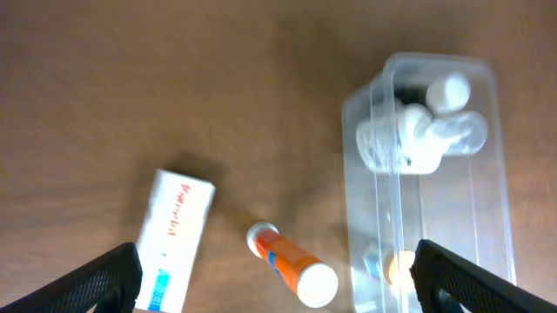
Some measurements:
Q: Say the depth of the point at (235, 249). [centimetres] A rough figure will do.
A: 30
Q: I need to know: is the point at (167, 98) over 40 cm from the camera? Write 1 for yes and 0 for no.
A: 0
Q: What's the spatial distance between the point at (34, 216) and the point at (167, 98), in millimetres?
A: 160
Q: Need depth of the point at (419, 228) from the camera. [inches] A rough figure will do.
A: 14
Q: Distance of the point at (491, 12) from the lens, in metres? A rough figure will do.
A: 0.43
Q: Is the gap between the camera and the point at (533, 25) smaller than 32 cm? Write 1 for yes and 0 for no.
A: 0
